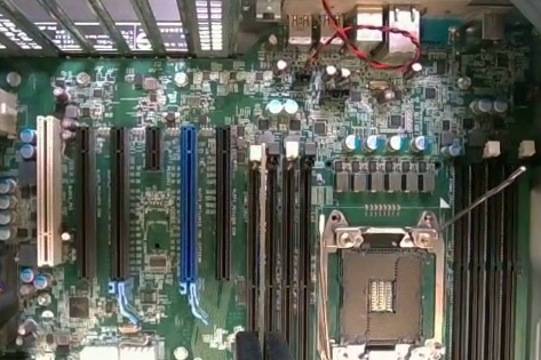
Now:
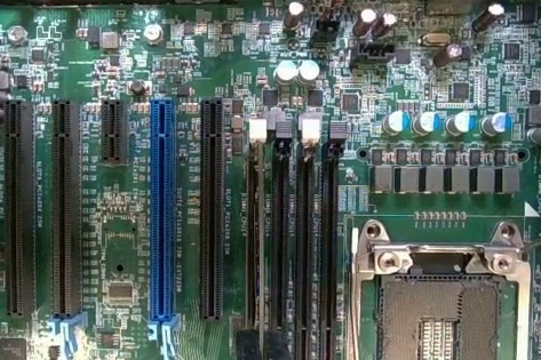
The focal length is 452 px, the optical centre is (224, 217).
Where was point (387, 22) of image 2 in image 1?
[343, 74]
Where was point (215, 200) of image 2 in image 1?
[226, 197]
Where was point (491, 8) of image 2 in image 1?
[413, 66]
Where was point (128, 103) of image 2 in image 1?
[163, 128]
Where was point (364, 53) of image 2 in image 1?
[328, 95]
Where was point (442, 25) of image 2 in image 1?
[382, 75]
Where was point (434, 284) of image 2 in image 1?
[378, 254]
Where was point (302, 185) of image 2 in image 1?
[286, 186]
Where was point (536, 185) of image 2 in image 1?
[448, 186]
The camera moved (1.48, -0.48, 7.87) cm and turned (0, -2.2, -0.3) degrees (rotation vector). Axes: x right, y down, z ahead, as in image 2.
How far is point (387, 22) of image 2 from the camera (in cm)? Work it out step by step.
In image 1: (343, 74)
Lens distortion: small
With the camera's turn undone = (343, 74) rotated by (0, 2.2, 0.3) degrees = (363, 73)
Disparity in y = 73 - 22 = 51 px
Pixels from centre = 73 - 217 = -144 px
Depth = (focal length × move down - pixels from centre × move ahead) / disparity = (452 × (-0.48) - (-144) × 7.87) / 51 = (-216.96 - (-1133.28)) / 51 = 916.32 / 51 = 18.0 cm
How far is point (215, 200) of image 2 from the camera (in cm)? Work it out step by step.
In image 1: (226, 197)
Lens distortion: small
With the camera's turn undone = (226, 197) rotated by (0, 2.2, 0.3) degrees = (243, 197)
Disparity in x = 243 - 215 = 28 px
Pixels from centre = 243 - 224 = 19 px
Depth = (focal length × move right - pixels from centre × move ahead) / disparity = (452 × 1.48 - 19 × 7.87) / 28 = (668.96 - 149.53) / 28 = 519.43 / 28 = 18.6 cm
